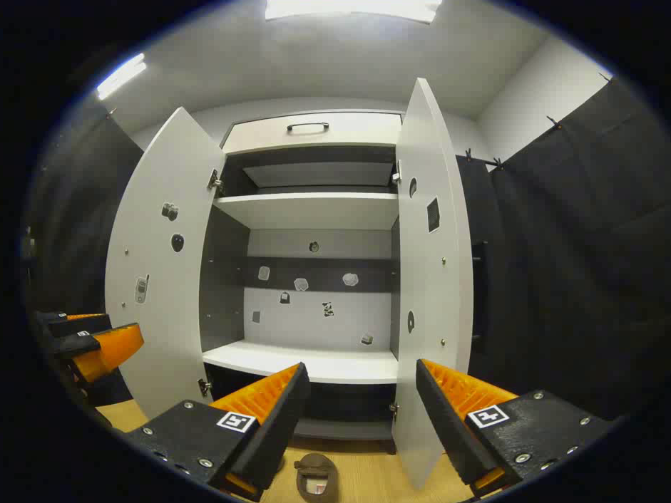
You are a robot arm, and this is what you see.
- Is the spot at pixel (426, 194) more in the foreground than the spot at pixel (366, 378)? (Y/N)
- Y
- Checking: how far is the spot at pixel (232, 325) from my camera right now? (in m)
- around 0.650 m
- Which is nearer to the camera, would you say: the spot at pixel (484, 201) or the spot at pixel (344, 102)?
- the spot at pixel (484, 201)
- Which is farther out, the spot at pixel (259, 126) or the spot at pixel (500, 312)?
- the spot at pixel (500, 312)
